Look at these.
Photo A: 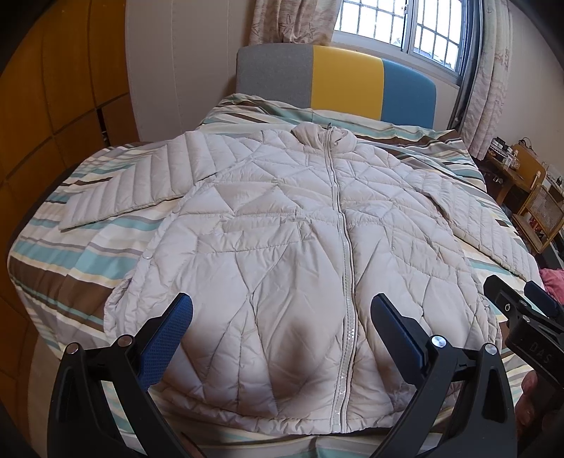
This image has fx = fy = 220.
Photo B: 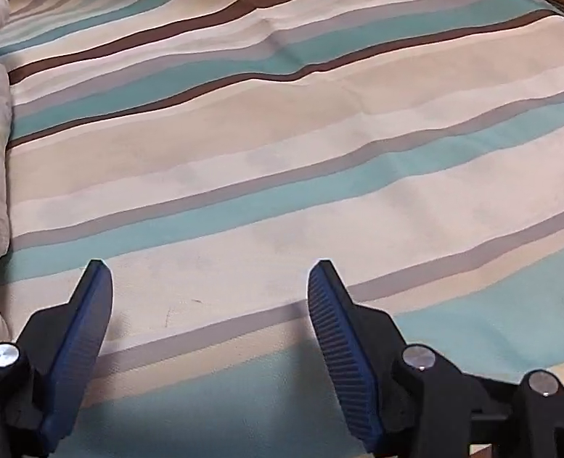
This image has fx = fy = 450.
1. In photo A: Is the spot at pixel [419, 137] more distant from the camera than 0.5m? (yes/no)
Yes
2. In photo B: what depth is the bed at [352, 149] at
Roughly 0.210m from the viewpoint.
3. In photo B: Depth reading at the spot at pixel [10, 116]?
Estimated at 0.230m.
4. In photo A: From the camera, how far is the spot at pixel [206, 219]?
Close to 0.276m.
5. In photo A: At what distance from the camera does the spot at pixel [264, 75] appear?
Looks like 0.861m.
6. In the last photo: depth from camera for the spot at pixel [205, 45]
About 0.276m.
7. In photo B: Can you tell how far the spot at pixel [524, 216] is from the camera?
It's 0.177m away.
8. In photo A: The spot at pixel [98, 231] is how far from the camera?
Somewhere near 0.301m.
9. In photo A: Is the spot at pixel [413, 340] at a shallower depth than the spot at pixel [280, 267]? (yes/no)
Yes
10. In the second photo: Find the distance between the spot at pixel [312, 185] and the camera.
It's roughly 0.197m from the lens.
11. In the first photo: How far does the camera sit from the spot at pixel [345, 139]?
The depth is 0.483m.
